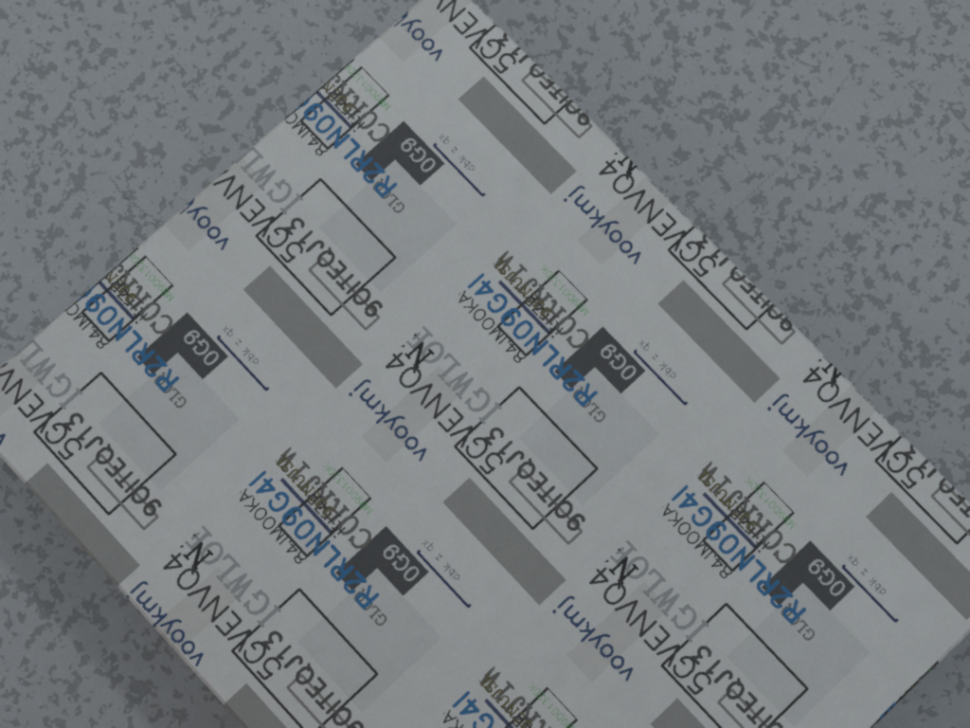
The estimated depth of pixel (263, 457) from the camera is 54.3 cm.
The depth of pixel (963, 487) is 57.2 cm.
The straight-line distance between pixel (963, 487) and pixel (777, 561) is 6.6 cm.
